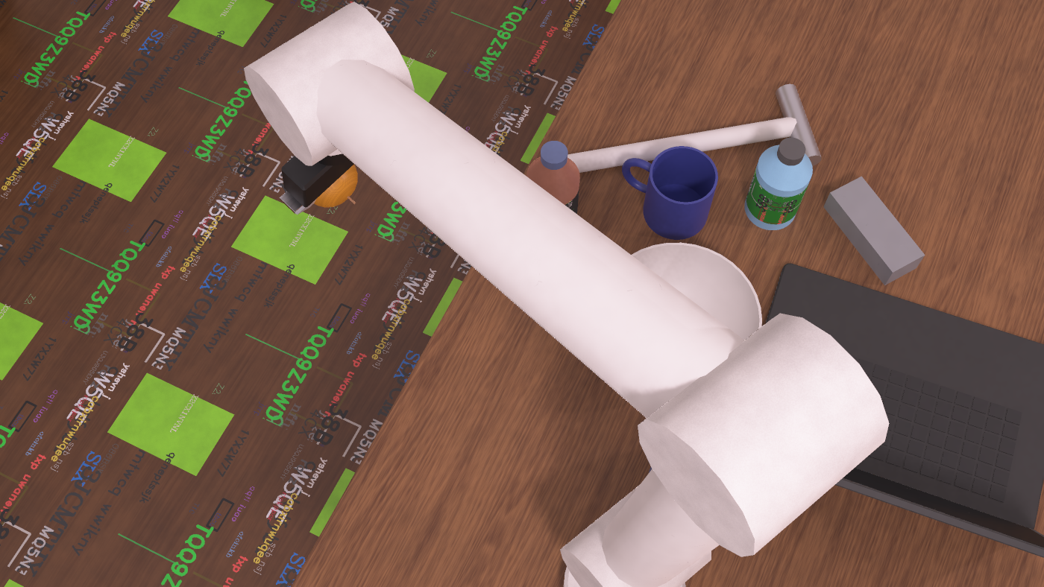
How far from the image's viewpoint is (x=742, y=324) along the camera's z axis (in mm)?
1367

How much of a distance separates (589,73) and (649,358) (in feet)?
3.016

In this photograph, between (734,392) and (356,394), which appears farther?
(356,394)

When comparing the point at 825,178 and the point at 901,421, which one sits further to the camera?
the point at 825,178

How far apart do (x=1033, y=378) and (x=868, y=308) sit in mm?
198

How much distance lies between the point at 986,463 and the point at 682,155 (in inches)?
19.29

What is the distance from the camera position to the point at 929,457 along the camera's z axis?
4.316 ft

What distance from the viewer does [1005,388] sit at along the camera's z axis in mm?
1352

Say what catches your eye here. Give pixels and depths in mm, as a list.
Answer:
- laptop [938, 407]: 1341 mm
- hammer [714, 138]: 1485 mm

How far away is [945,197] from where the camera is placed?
147.5cm

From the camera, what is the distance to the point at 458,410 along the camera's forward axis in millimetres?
1354

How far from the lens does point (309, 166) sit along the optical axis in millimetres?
1116

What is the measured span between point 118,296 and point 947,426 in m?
1.415

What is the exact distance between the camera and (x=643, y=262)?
4.547 ft

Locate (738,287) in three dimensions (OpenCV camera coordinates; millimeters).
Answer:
(250, -7, 1370)

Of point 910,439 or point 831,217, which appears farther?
point 831,217

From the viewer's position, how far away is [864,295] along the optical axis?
1.403 meters

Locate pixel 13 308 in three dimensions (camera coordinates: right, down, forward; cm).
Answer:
(-89.0, 2.5, 207.8)
